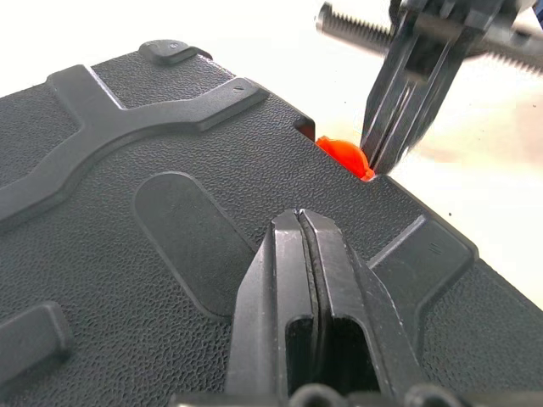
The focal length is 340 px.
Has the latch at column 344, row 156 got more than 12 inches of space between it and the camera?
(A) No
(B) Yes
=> (A)
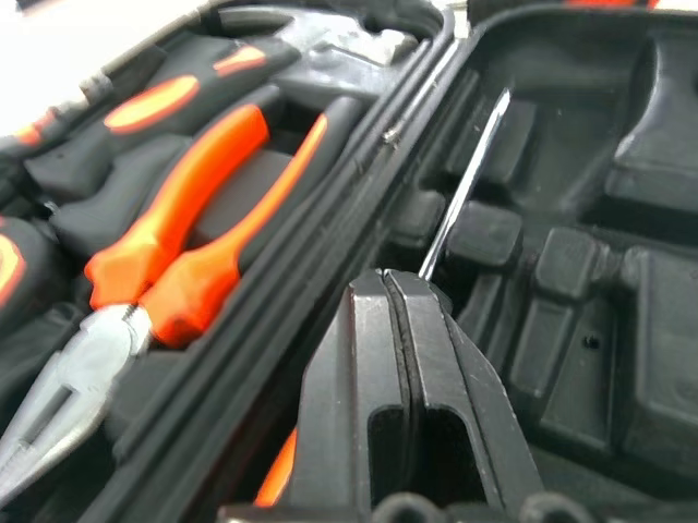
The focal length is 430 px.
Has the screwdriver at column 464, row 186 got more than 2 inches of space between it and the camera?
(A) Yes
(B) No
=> (A)
